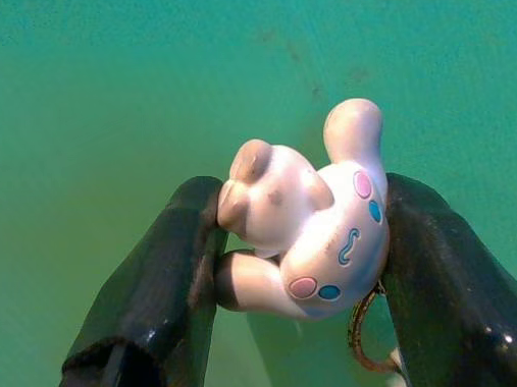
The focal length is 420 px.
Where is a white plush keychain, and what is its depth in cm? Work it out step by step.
Pixel: (314, 225)
Edges: (218, 208), (383, 208)
Span in pixels = 383 - 218 = 165 px
Real span ~ 3.3 cm
Depth = focal length * real span / span in pixels = 420 * 3.3 / 165 = 8.4 cm
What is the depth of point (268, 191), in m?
0.079
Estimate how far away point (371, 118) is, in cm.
8.7
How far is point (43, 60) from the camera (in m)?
0.114
